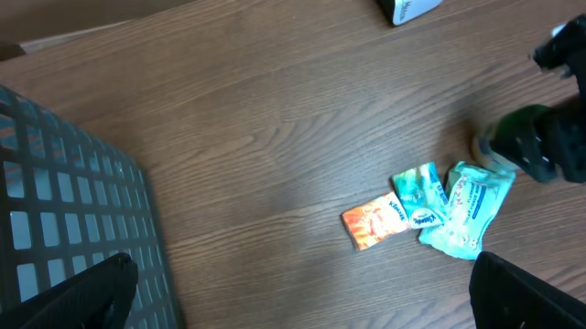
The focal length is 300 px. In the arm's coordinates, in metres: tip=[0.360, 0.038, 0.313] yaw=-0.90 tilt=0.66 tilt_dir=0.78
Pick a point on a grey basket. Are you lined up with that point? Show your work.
Grey basket: pixel (78, 211)
Where the gripper would land if it went straight down: (312, 235)
Gap right in the image: about -0.198 m
Gap up in the image: about 0.023 m
Image right, in the arm's axes = (cos(yaw), sin(yaw)) = (cos(-0.90), sin(-0.90)) = (0.622, -0.783)
Image up, in the arm's axes = (-sin(yaw), cos(yaw)) = (0.783, 0.622)
Move = gap right * image right + gap up * image up = -0.198 * (0.622, -0.783) + 0.023 * (0.783, 0.622) = (-0.105, 0.169) m
New position = tip + move = (0.360, 0.038) + (-0.105, 0.169) = (0.255, 0.207) m
Length of the move = sqrt((-0.105)^2 + 0.169^2) = 0.199 m
Lined up (within 0.02 m)? 0.199 >= 0.02, so no
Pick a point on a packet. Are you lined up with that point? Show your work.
Packet: pixel (479, 186)
Where the gripper would land if it went straight down: (312, 235)
Gap right in the image: about 0.211 m
Gap up in the image: about 0.063 m
Image right, in the arm's axes = (cos(yaw), sin(yaw)) = (cos(-0.90), sin(-0.90)) = (0.622, -0.783)
Image up, in the arm's axes = (-sin(yaw), cos(yaw)) = (0.783, 0.622)
Move = gap right * image right + gap up * image up = 0.211 * (0.622, -0.783) + 0.063 * (0.783, 0.622) = (0.181, -0.126) m
New position = tip + move = (0.360, 0.038) + (0.181, -0.126) = (0.541, -0.088) m
Length of the move = sqrt(0.181^2 + (-0.126)^2) = 0.221 m
Lined up (within 0.02 m)? 0.221 >= 0.02, so no
